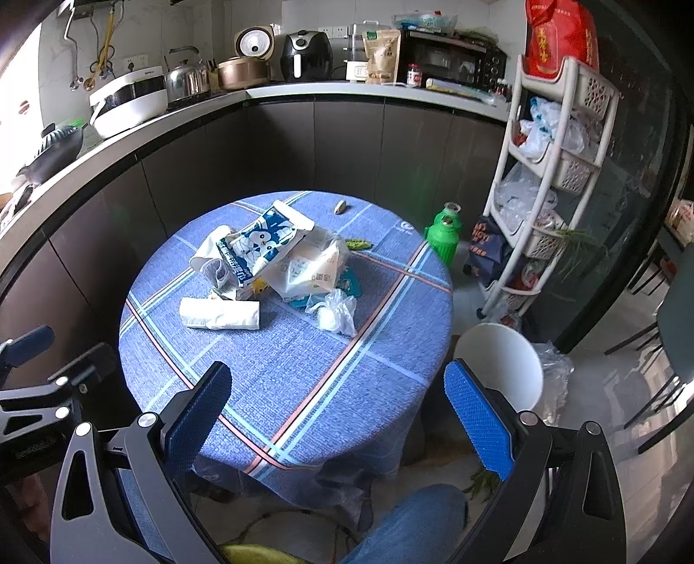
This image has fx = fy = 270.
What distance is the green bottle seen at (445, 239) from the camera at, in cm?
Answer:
~94.5 centimetres.
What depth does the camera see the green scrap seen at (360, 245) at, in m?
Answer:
~0.455 metres.
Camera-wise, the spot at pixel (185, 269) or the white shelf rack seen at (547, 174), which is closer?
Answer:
The spot at pixel (185, 269).
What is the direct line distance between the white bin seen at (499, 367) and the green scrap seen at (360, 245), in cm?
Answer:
~39.9 centimetres.
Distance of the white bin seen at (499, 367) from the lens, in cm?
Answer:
~49.1 centimetres.
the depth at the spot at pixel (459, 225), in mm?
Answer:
~1016 millimetres.
